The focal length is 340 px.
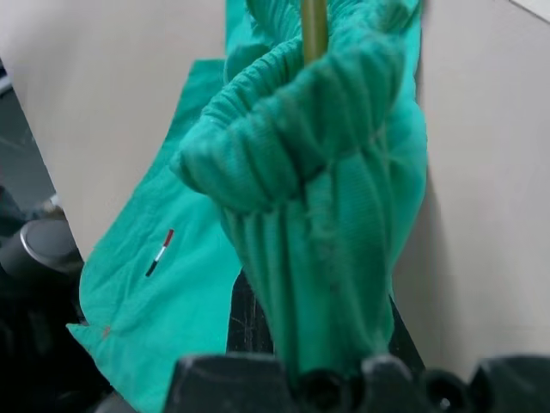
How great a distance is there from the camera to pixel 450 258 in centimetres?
19.7

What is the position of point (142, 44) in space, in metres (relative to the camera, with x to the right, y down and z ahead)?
(-0.127, -0.156, 0.325)

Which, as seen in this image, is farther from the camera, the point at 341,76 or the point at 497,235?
the point at 497,235

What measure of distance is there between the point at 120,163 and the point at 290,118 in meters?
0.23

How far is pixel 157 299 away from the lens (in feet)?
0.68

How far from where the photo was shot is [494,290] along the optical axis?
18.7 cm

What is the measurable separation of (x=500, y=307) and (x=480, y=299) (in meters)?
0.01

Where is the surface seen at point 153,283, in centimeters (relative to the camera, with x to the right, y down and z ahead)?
(-7.6, 5.0, 21.3)

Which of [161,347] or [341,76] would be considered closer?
[341,76]

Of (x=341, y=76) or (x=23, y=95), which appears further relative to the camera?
(x=23, y=95)

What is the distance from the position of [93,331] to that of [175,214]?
8.9cm

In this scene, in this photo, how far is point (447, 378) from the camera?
0.200 ft

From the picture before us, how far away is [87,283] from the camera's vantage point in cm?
22.0

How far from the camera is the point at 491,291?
0.19 meters

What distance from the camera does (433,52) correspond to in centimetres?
25.1

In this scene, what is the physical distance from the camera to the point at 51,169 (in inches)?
11.66

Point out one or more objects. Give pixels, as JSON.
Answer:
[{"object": "hanger wire", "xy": [314, 21]}, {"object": "waistband", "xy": [317, 164]}]

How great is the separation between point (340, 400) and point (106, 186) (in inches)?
10.47
